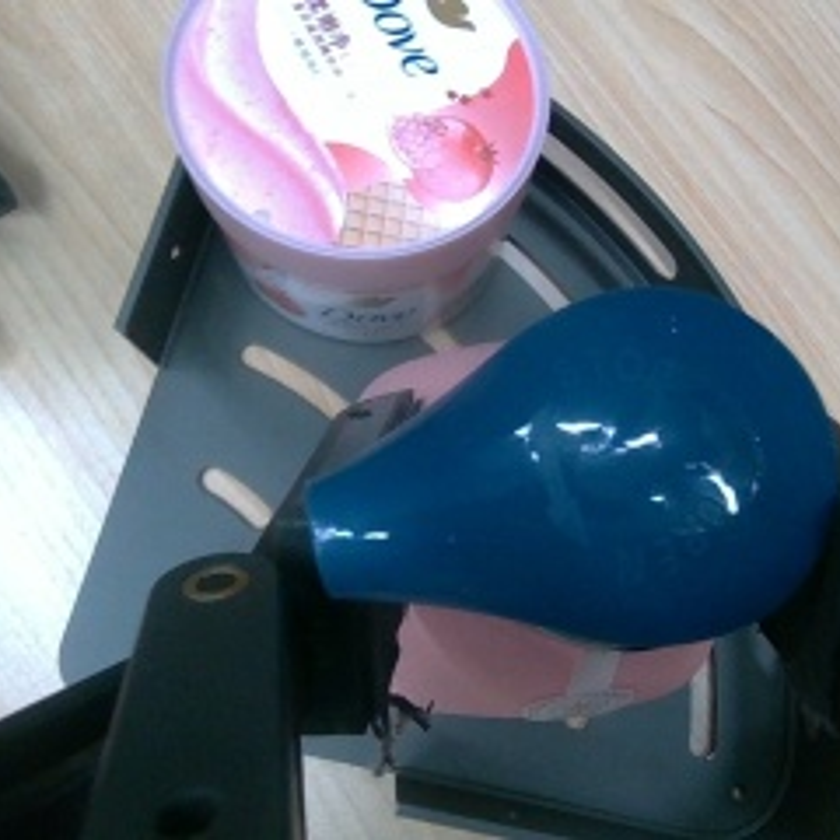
Would the glossy dark blue pear-shaped bulb near (x=596, y=502) need a longer hook than the pink Dove jar near (x=358, y=106) to pull it in to the camera?
No
From which side of the photo should a sideways-moving cover start so that the pink Dove jar near (x=358, y=106) stays visible longer than the glossy dark blue pear-shaped bulb near (x=596, y=502), right or left?
Right
A curtain is raised over the photo from its bottom edge. Which of the pink Dove jar near (x=358, y=106) or the glossy dark blue pear-shaped bulb near (x=596, y=502) gets covered first?
The glossy dark blue pear-shaped bulb
If the camera pans right, will the glossy dark blue pear-shaped bulb near (x=596, y=502) drift toward the middle of the frame?
Yes
